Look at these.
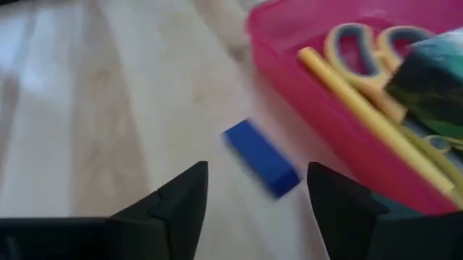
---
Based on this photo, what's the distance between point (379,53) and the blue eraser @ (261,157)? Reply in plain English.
The blue eraser @ (261,157) lies at a distance from point (379,53) of about 12cm.
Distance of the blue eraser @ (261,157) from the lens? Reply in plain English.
The distance from the camera to the blue eraser @ (261,157) is 14cm.
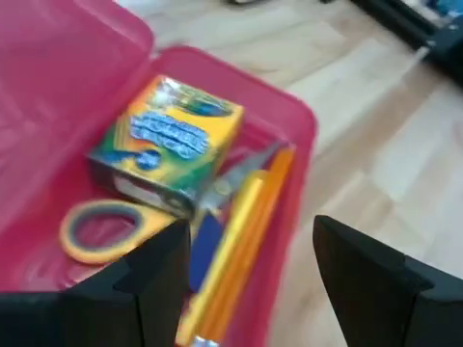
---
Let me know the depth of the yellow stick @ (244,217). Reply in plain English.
The distance from the camera to the yellow stick @ (244,217) is 21cm.
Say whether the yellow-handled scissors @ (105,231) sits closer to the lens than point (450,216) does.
yes
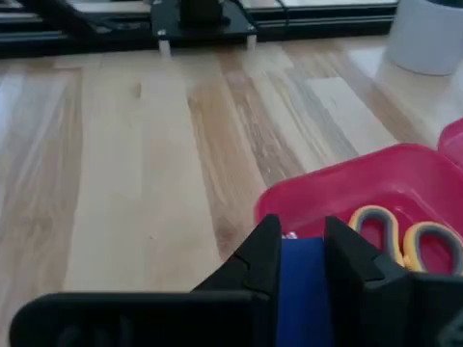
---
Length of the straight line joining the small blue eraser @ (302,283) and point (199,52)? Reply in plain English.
Point (199,52) lies at a distance from the small blue eraser @ (302,283) of about 36cm.
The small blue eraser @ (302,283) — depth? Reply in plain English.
The camera depth at the small blue eraser @ (302,283) is 8cm.
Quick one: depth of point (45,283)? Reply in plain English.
Along the camera's viewing axis, point (45,283) is 19cm out.
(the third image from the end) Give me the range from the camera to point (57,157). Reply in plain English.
The distance between the lens and point (57,157) is 16cm.
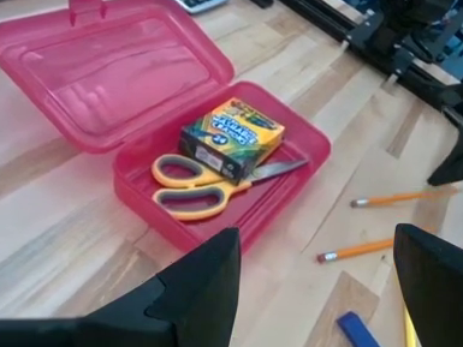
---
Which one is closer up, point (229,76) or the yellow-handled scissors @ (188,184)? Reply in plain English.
In the comparison between point (229,76) and the yellow-handled scissors @ (188,184), the closer to the camera is the yellow-handled scissors @ (188,184).
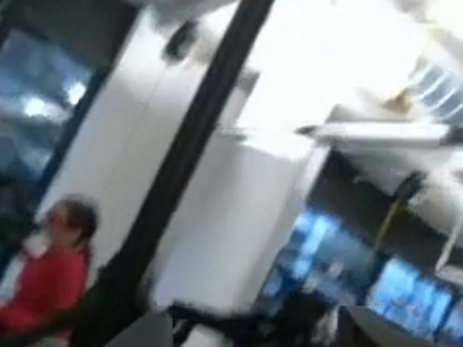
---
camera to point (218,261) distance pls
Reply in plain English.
Point (218,261) lies at roughly 466cm from the camera.
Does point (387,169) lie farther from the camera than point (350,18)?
yes
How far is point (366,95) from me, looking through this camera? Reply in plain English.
Point (366,95) has a depth from the camera of 403cm.
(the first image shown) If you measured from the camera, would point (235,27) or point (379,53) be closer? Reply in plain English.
From the camera's viewpoint, the closer of point (235,27) and point (379,53) is point (379,53).
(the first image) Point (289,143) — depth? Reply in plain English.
The camera's distance to point (289,143) comes out to 15cm.
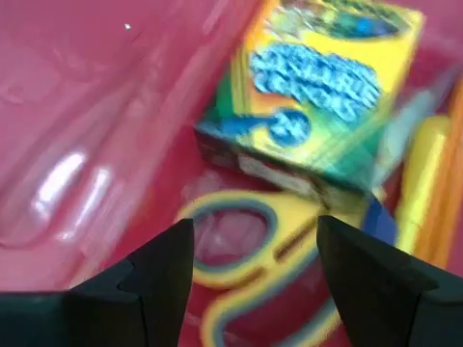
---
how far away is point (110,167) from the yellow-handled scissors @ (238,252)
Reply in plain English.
The 3D distance between the yellow-handled scissors @ (238,252) and point (110,167) comes to 7cm.
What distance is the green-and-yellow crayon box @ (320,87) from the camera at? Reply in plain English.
The camera is separated from the green-and-yellow crayon box @ (320,87) by 13cm.
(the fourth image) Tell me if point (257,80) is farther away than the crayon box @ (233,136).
yes
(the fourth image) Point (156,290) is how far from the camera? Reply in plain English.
Point (156,290) lies at roughly 7cm from the camera.
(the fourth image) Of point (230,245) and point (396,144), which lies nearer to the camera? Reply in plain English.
Between point (396,144) and point (230,245), the nearer to the camera turns out to be point (230,245).
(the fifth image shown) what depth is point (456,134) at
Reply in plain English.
Relative to the camera, point (456,134) sits at a depth of 359cm.
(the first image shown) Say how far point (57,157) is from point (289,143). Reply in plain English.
The direct distance between point (57,157) and point (289,143) works out to 16cm.
